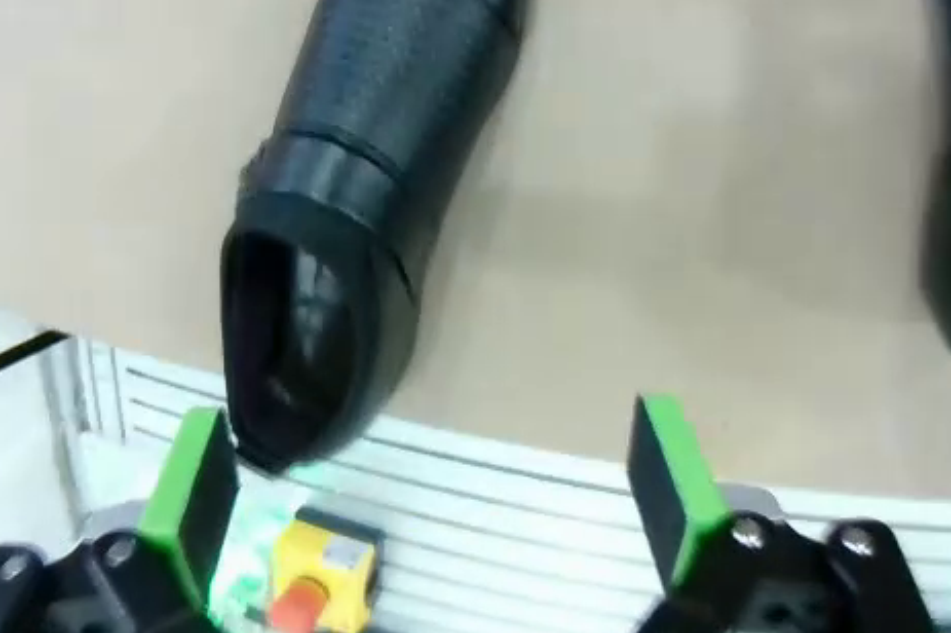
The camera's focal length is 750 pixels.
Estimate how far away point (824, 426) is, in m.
0.294
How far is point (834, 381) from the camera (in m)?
0.288
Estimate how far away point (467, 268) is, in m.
0.336
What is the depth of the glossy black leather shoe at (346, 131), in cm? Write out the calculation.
True span ~ 7.1 cm
Opposite edges: (281, 108), (459, 172)
Span in pixels = sqrt((459 - 281)**2 + (172 - 108)**2) = 189 px
Distance from the camera = focal length * true span / span in pixels = 750 * 7.1 / 189 = 28.2 cm
